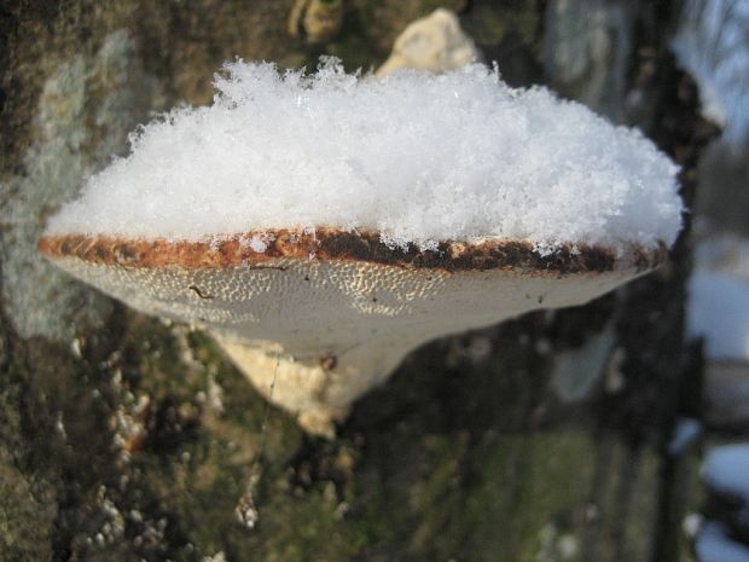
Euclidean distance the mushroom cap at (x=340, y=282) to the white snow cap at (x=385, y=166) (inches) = 0.7
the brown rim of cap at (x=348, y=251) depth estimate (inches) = 4.8
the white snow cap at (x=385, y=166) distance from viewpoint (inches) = 5.1
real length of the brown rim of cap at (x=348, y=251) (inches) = 3.4
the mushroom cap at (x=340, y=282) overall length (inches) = 3.7
